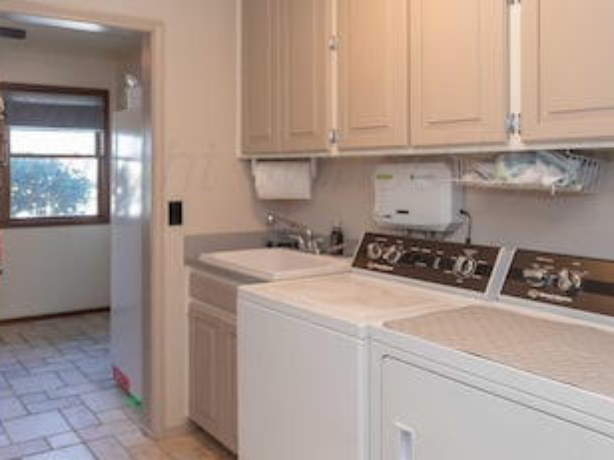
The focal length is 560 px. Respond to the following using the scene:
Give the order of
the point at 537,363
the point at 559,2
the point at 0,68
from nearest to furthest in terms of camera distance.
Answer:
the point at 537,363 → the point at 559,2 → the point at 0,68

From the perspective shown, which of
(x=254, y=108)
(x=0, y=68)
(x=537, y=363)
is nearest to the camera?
(x=537, y=363)

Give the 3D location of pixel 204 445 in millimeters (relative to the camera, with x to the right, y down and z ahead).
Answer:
(-544, 1087, 2943)

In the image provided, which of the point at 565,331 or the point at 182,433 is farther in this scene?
the point at 182,433

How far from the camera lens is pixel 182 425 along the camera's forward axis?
3046 mm

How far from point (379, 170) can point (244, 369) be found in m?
1.08

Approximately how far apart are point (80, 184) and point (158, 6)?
113 inches

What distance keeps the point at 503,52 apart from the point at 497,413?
1102 millimetres

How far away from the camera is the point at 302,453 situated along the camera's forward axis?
199 cm

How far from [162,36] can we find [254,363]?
66.7 inches

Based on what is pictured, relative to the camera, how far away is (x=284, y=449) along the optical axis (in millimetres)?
2060

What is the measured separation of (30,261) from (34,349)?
1.00 metres

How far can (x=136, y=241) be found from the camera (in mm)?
3124

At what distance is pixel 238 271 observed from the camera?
258cm

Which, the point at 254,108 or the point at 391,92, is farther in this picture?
the point at 254,108

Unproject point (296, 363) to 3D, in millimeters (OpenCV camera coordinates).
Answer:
(-54, 443, 1978)

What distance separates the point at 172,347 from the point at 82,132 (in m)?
2.95

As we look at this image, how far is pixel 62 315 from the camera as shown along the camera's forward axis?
506 cm

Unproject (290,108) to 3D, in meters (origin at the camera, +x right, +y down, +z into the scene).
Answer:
(-0.09, -0.60, 2.73)

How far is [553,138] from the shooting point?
184 cm

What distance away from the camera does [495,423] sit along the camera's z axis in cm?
150

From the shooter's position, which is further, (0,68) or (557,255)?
(0,68)

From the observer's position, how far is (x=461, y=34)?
2004 millimetres
